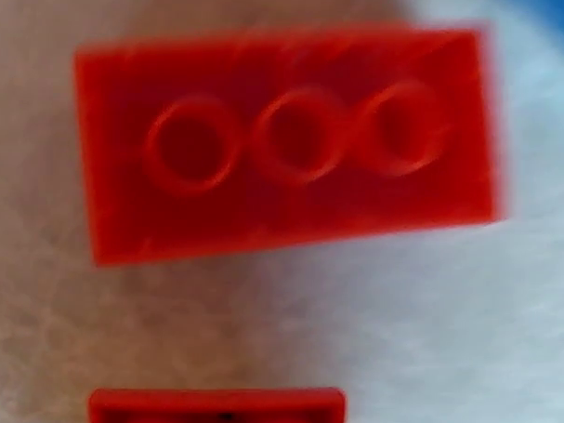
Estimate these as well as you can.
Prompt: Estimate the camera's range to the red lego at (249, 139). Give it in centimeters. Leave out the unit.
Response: 9.2

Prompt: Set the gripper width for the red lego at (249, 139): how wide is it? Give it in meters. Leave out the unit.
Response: 0.031

